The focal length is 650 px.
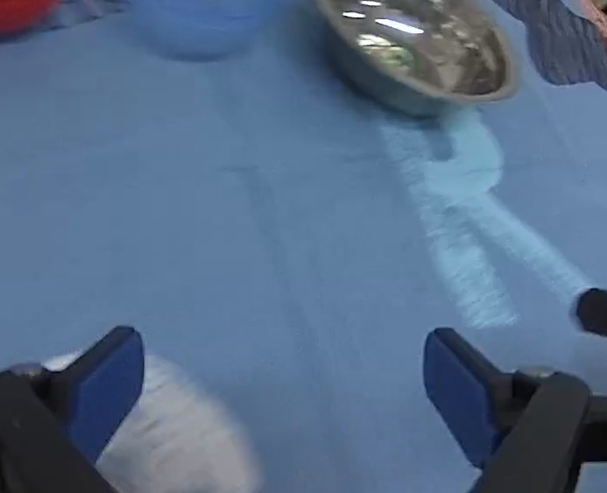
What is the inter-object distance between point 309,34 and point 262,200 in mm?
149

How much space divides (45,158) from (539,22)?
0.478 metres

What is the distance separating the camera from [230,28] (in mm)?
329

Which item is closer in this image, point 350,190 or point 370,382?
point 370,382

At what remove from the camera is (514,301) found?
0.350 metres

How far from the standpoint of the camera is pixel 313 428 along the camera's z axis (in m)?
0.265

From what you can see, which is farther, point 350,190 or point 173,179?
point 350,190

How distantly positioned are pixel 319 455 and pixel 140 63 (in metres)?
0.223

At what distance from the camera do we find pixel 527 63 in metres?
0.510

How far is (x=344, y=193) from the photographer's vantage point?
13.56 inches

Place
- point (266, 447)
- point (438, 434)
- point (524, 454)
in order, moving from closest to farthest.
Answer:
point (524, 454), point (266, 447), point (438, 434)

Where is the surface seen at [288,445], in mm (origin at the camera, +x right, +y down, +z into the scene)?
(-6, 81, 256)

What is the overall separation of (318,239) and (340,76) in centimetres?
13.0

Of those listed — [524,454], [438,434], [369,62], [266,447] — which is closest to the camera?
[524,454]

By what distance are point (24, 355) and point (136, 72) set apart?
0.171 meters

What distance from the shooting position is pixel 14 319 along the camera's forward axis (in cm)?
23.8

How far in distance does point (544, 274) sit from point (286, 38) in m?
0.217

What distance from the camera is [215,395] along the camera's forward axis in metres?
0.256

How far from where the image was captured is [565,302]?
0.365 meters

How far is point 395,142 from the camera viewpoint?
38.3 cm

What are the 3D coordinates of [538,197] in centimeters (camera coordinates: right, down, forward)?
(15.4, -3.0, 41.0)

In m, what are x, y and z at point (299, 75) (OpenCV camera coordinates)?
(-0.002, -0.102, 0.383)

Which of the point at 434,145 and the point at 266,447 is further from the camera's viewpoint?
the point at 434,145
